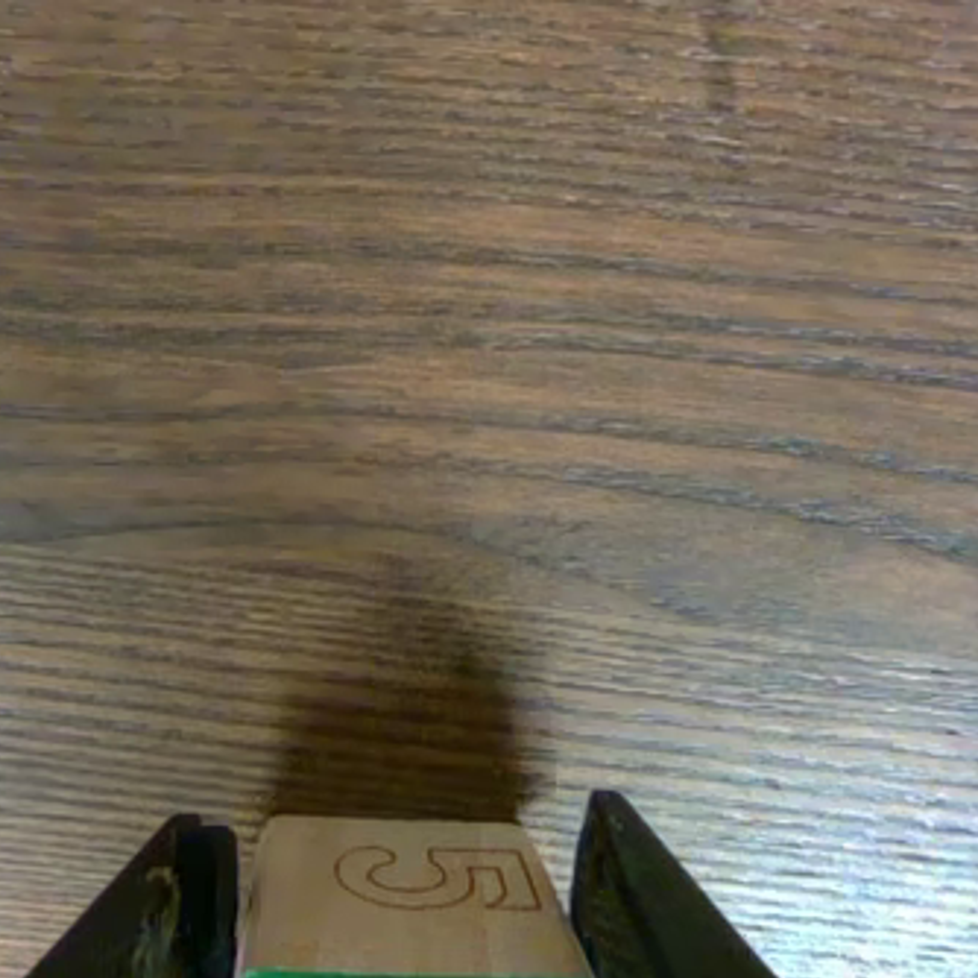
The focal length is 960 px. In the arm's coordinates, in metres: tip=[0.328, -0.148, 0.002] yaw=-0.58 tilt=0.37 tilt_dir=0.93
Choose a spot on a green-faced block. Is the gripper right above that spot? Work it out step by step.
Green-faced block: pixel (411, 938)
Where the gripper would land: (360, 866)
Error right in the picture: about 0.003 m
Error up in the picture: about 0.001 m
Picture right, in the arm's axes = (cos(yaw), sin(yaw)) = (cos(-0.58), sin(-0.58)) = (0.836, -0.548)
Picture up, in the arm's axes = (-sin(yaw), cos(yaw)) = (0.548, 0.836)
Move = error right * picture right + error up * picture up = 0.003 * (0.836, -0.548) + 0.001 * (0.548, 0.836) = (0.003, -0.001) m
Target = tip + move = (0.328, -0.148) + (0.003, -0.001) = (0.331, -0.149) m
Length of the move = sqrt(0.003^2 + (-0.001)^2) = 0.003 m
Lined up (within 0.02 m)? 0.003 < 0.02, so yes
